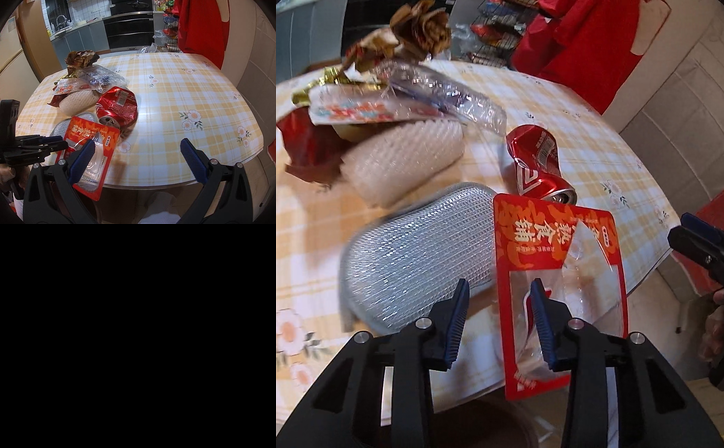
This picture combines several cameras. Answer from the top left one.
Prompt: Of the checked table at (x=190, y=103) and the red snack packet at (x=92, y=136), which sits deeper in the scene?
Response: checked table

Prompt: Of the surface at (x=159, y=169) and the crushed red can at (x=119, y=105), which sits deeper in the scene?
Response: crushed red can at (x=119, y=105)

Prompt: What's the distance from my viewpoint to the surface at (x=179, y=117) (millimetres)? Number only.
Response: 253

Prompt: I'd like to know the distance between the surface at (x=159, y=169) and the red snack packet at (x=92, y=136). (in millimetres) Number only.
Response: 143

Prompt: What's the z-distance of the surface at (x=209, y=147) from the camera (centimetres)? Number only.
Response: 19.3

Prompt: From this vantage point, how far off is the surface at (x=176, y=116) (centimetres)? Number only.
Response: 25.6

